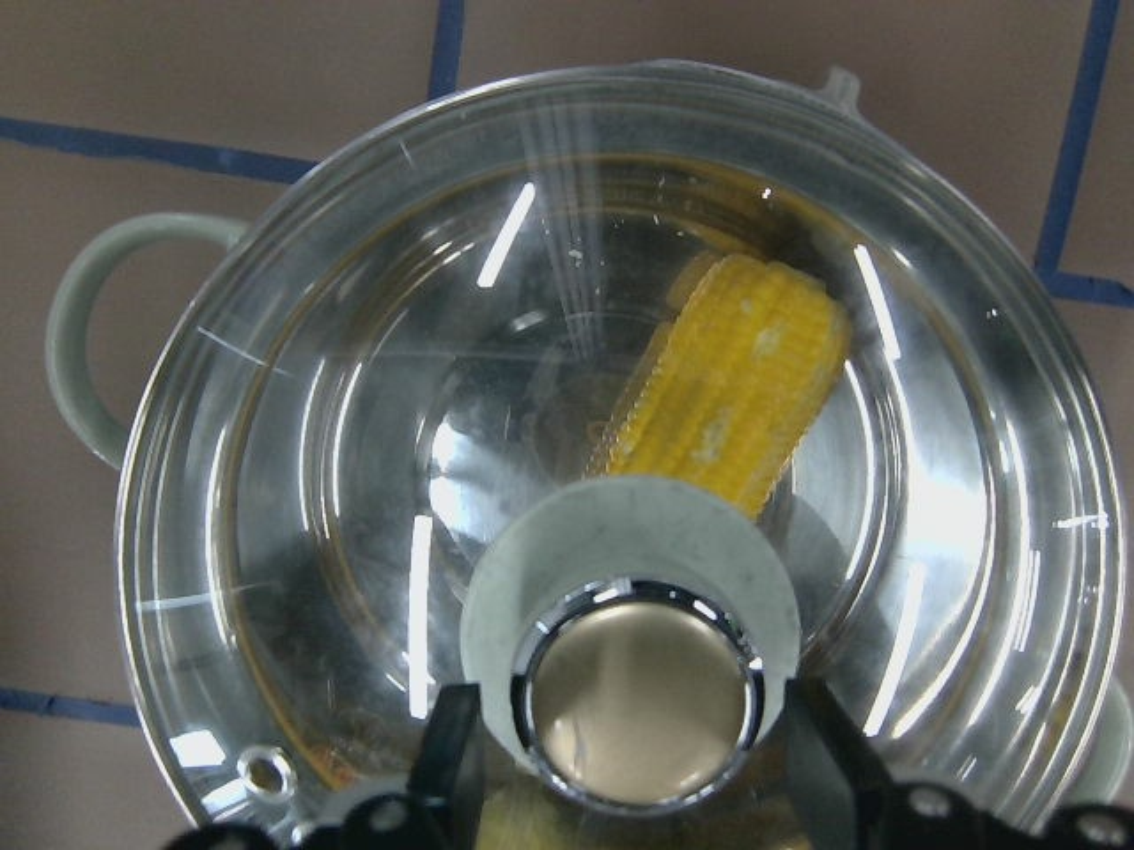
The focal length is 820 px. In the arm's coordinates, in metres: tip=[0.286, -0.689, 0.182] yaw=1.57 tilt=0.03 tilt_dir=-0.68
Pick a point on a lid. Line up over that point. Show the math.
Lid: pixel (399, 367)
Where the gripper would land: (633, 727)
Error right in the image ≈ -0.067 m
Error up in the image ≈ 0.066 m
Image right, in the arm's axes = (cos(yaw), sin(yaw)) = (cos(1.57), sin(1.57)) = (0.001, 1.000)
Image up, in the arm's axes = (-sin(yaw), cos(yaw)) = (-1.000, 0.001)
Move = error right × image right + error up × image up = -0.067 × (0.001, 1.000) + 0.066 × (-1.000, 0.001) = (-0.066, -0.067) m
Target = tip + move = (0.286, -0.689) + (-0.066, -0.067) = (0.220, -0.756) m
Distance to move = √((-0.066)² + (-0.067)²) = 0.094 m
Already lined up (within 0.02 m)? 0.094 ≥ 0.02, so no
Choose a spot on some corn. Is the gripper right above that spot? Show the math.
Corn: pixel (734, 379)
Where the gripper would land: (633, 727)
Error right in the image ≈ 0.034 m
Error up in the image ≈ 0.062 m
Image right, in the arm's axes = (cos(yaw), sin(yaw)) = (cos(1.57), sin(1.57)) = (0.001, 1.000)
Image up, in the arm's axes = (-sin(yaw), cos(yaw)) = (-1.000, 0.001)
Move = error right × image right + error up × image up = 0.034 × (0.001, 1.000) + 0.062 × (-1.000, 0.001) = (-0.062, 0.034) m
Target = tip + move = (0.286, -0.689) + (-0.062, 0.034) = (0.224, -0.655) m
Distance to move = √((-0.062)² + 0.034²) = 0.071 m
Lined up (within 0.02 m)? 0.071 ≥ 0.02, so no
